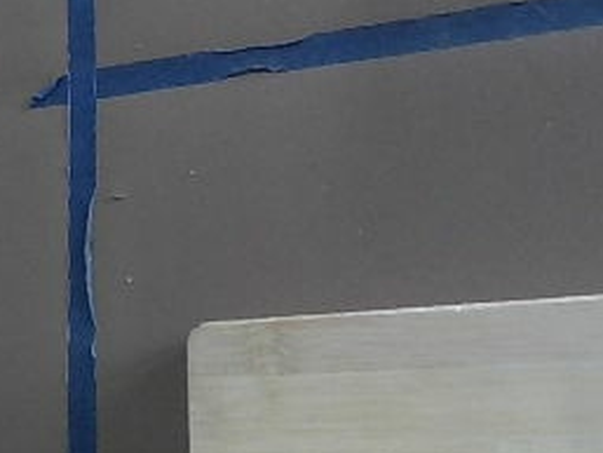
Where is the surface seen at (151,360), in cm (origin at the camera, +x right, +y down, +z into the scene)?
(-4.5, 4.0, 32.3)

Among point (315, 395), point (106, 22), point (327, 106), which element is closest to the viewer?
point (315, 395)

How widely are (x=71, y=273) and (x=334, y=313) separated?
3.39 inches

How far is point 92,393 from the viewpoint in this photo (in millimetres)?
327

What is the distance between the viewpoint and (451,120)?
0.31 m

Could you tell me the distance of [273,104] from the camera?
1.067 ft

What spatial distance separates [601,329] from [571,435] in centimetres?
2.7

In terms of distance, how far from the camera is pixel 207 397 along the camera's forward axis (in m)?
0.30

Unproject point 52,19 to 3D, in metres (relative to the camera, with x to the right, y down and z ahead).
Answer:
(-0.082, -0.068, 0.353)

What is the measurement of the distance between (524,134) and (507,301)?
1.81 inches

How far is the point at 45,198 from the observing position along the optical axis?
13.49 inches

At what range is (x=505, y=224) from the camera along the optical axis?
0.30 metres

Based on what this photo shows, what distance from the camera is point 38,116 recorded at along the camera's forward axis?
0.35m

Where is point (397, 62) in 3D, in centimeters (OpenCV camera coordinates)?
(2.8, -4.7, 31.6)

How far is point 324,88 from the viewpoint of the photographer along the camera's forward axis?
1.053 feet

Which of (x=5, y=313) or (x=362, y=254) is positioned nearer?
(x=362, y=254)

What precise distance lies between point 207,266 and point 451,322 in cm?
7.7

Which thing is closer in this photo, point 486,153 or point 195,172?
point 486,153

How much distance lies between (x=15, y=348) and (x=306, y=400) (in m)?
0.10

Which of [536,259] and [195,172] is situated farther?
[195,172]

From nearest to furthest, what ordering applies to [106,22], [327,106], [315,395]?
[315,395], [327,106], [106,22]

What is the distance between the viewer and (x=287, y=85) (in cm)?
32.5
